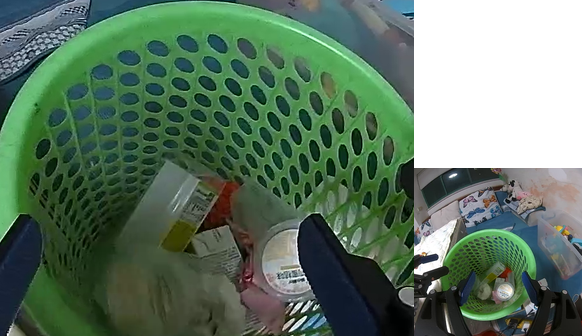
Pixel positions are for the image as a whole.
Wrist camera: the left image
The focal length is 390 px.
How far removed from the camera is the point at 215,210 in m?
0.38

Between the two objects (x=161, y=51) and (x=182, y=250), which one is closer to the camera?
(x=161, y=51)

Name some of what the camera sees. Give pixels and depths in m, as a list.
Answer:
- green basket (54, 91): 0.208 m

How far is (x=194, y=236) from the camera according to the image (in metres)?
0.36

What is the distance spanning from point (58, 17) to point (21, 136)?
598 mm

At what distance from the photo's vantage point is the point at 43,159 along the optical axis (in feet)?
0.68

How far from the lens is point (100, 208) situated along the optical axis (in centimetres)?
36.0

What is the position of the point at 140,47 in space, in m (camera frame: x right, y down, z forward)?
(-0.045, -0.082, 0.255)

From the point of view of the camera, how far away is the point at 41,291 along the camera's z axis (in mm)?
147

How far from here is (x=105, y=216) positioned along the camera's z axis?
0.38m

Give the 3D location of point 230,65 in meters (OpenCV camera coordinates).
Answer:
(0.019, -0.079, 0.299)

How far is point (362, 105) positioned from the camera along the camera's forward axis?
27.5cm

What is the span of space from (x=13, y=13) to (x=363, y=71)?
2.328 feet

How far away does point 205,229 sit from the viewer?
0.38 metres

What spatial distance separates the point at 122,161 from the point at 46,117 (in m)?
0.14

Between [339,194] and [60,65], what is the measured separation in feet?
0.78

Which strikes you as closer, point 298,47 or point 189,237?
point 298,47
